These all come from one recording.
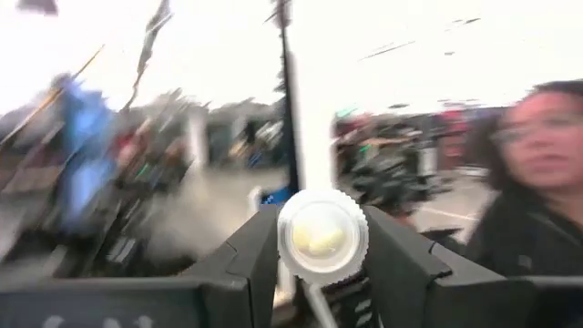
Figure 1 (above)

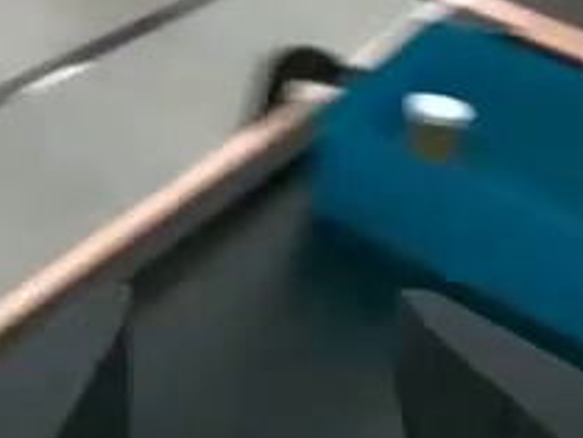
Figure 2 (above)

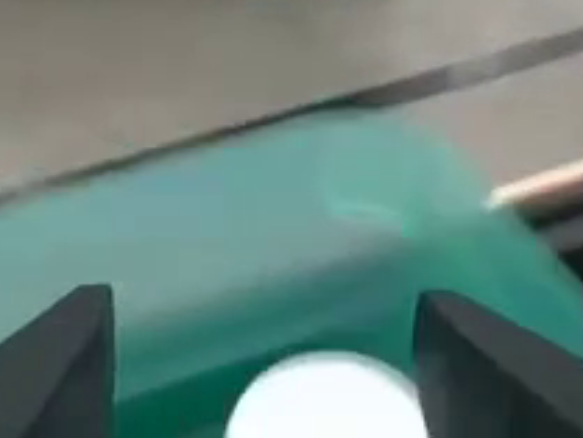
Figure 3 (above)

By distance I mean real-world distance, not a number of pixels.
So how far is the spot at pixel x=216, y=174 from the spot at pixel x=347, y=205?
Straight line: 2 cm.

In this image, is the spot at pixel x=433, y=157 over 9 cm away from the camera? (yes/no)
Yes.

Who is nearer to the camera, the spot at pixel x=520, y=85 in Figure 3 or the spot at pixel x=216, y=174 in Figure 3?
The nearer one is the spot at pixel x=216, y=174 in Figure 3.

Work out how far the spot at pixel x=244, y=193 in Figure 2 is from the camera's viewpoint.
Depth: 53 cm.

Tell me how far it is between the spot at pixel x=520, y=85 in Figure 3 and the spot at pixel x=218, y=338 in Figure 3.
About 162 cm apart.

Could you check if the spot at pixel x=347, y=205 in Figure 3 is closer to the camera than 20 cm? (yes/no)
Yes.

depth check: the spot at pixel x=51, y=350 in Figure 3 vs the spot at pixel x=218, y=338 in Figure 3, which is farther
Farther: the spot at pixel x=218, y=338 in Figure 3

